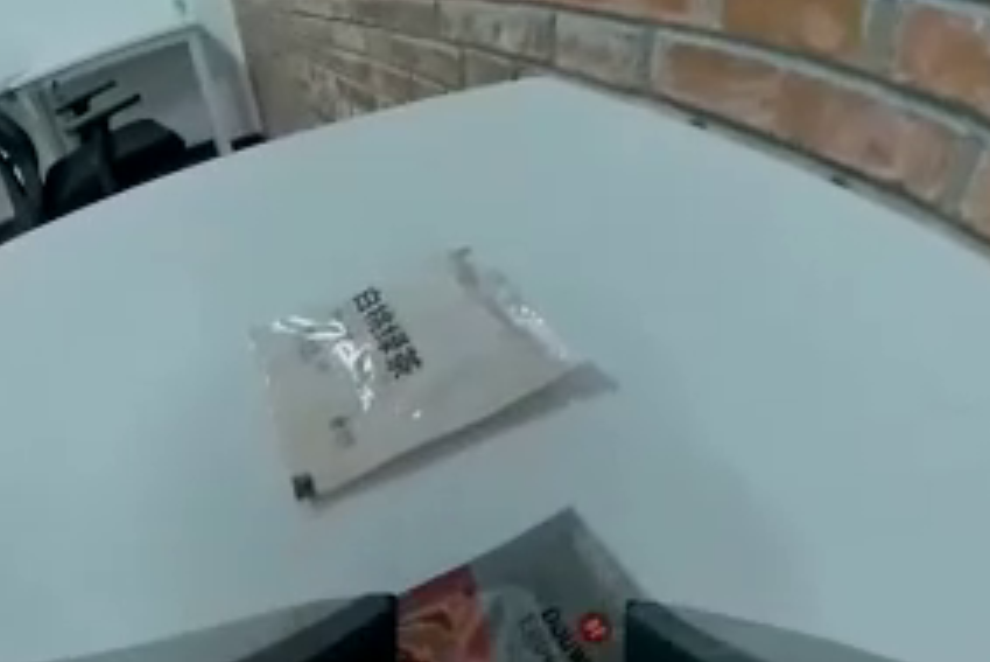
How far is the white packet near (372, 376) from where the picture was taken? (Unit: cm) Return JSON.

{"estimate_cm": 17.2}

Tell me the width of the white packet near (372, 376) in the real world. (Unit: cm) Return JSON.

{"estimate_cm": 9.3}

